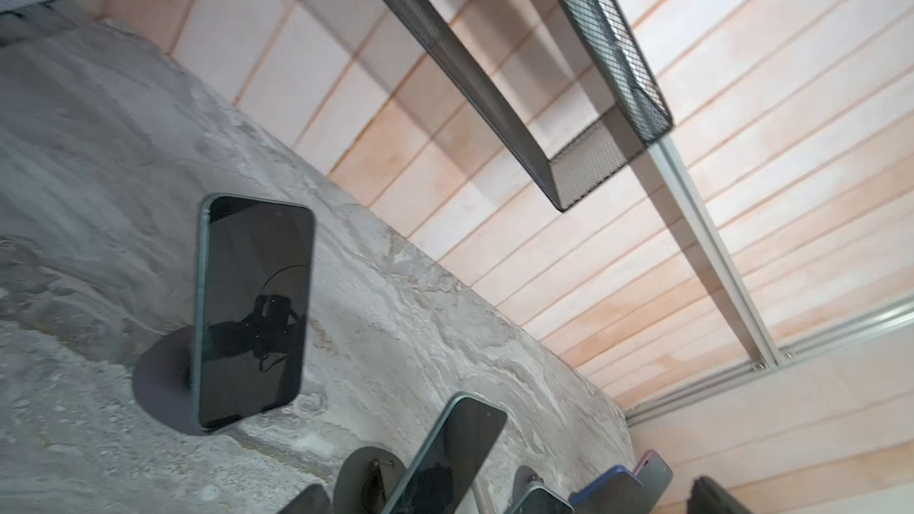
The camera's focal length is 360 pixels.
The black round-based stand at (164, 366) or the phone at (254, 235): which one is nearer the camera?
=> The phone is closer.
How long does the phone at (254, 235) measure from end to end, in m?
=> Approximately 0.144 m.
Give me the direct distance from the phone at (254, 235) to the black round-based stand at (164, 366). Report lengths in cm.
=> About 13.4 cm apart.
